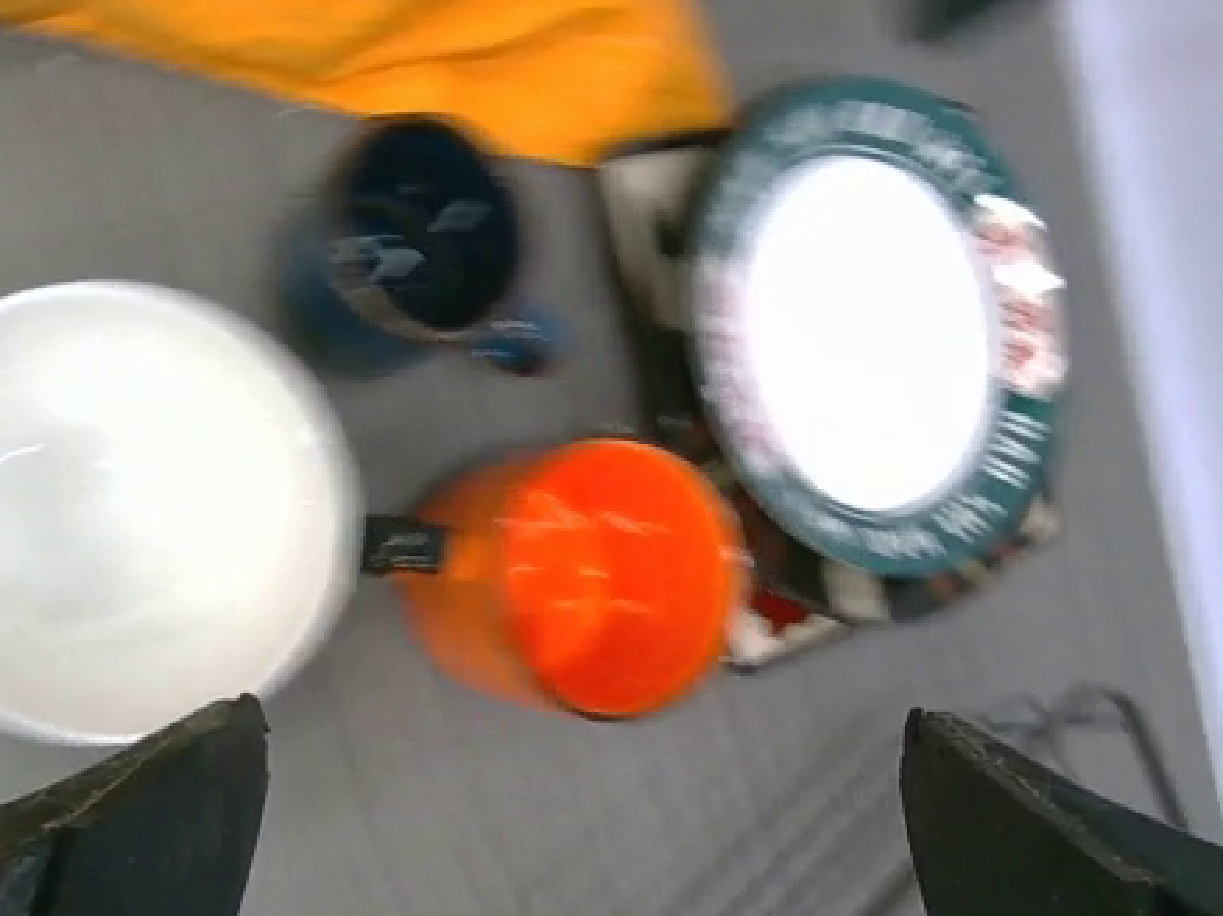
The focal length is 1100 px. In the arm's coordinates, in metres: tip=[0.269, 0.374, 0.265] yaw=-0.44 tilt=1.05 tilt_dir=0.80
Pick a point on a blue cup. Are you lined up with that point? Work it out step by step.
Blue cup: at (406, 252)
Where the gripper would land if lowered straight down: (227, 704)
Offset right in the image ≈ 0.041 m
Offset up in the image ≈ 0.144 m
Image right, in the arm's axes = (cos(yaw), sin(yaw)) = (cos(-0.44), sin(-0.44)) = (0.905, -0.426)
Image up, in the arm's axes = (-sin(yaw), cos(yaw)) = (0.426, 0.905)
Move = offset right · image right + offset up · image up = 0.041 · (0.905, -0.426) + 0.144 · (0.426, 0.905) = (0.098, 0.113) m
Goal = tip + move = (0.269, 0.374) + (0.098, 0.113) = (0.367, 0.487) m
Distance to move = √(0.098² + 0.113²) = 0.150 m
Lined up (within 0.02 m)? 0.150 ≥ 0.02, so no
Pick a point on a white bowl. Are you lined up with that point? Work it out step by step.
White bowl: at (96, 515)
Where the gripper would land if lowered straight down: (227, 704)
Offset right in the image ≈ -0.044 m
Offset up in the image ≈ 0.056 m
Image right, in the arm's axes = (cos(yaw), sin(yaw)) = (cos(-0.44), sin(-0.44)) = (0.905, -0.426)
Image up, in the arm's axes = (-sin(yaw), cos(yaw)) = (0.426, 0.905)
Move = offset right · image right + offset up · image up = -0.044 · (0.905, -0.426) + 0.056 · (0.426, 0.905) = (-0.016, 0.069) m
Goal = tip + move = (0.269, 0.374) + (-0.016, 0.069) = (0.253, 0.443) m
Distance to move = √((-0.016)² + 0.069²) = 0.071 m
Lined up (within 0.02 m)? 0.071 ≥ 0.02, so no
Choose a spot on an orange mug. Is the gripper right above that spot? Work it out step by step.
Orange mug: at (573, 573)
Where the gripper would land if lowered straight down: (227, 704)
Offset right in the image ≈ 0.113 m
Offset up in the image ≈ 0.048 m
Image right, in the arm's axes = (cos(yaw), sin(yaw)) = (cos(-0.44), sin(-0.44)) = (0.905, -0.426)
Image up, in the arm's axes = (-sin(yaw), cos(yaw)) = (0.426, 0.905)
Move = offset right · image right + offset up · image up = 0.113 · (0.905, -0.426) + 0.048 · (0.426, 0.905) = (0.123, -0.005) m
Goal = tip + move = (0.269, 0.374) + (0.123, -0.005) = (0.392, 0.369) m
Distance to move = √(0.123² + (-0.005)²) = 0.123 m
Lined up (within 0.02 m)? 0.123 ≥ 0.02, so no
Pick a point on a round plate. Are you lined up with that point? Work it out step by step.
Round plate: at (878, 286)
Where the gripper would land if lowered straight down: (227, 704)
Offset right in the image ≈ 0.249 m
Offset up in the image ≈ 0.177 m
Image right, in the arm's axes = (cos(yaw), sin(yaw)) = (cos(-0.44), sin(-0.44)) = (0.905, -0.426)
Image up, in the arm's axes = (-sin(yaw), cos(yaw)) = (0.426, 0.905)
Move = offset right · image right + offset up · image up = 0.249 · (0.905, -0.426) + 0.177 · (0.426, 0.905) = (0.301, 0.054) m
Goal = tip + move = (0.269, 0.374) + (0.301, 0.054) = (0.570, 0.428) m
Distance to move = √(0.301² + 0.054²) = 0.306 m
Lined up (within 0.02 m)? 0.306 ≥ 0.02, so no
